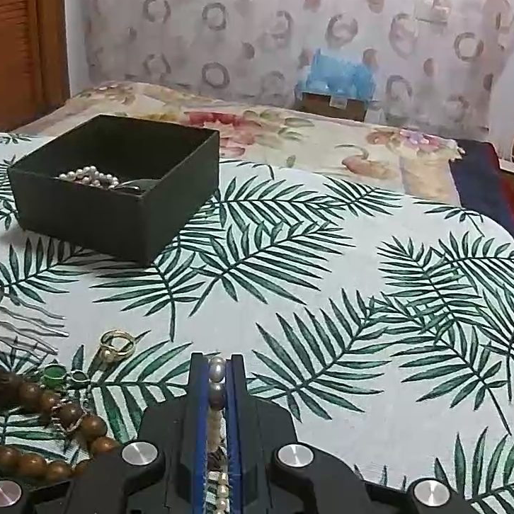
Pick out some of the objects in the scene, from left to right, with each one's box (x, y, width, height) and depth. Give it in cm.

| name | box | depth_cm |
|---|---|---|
| black box | [8, 115, 211, 150] | 37.7 |
| green ring | [40, 363, 28, 28] | 22.3 |
| gold ring | [98, 330, 39, 35] | 23.7 |
| blue plastic bag | [297, 50, 78, 54] | 191.6 |

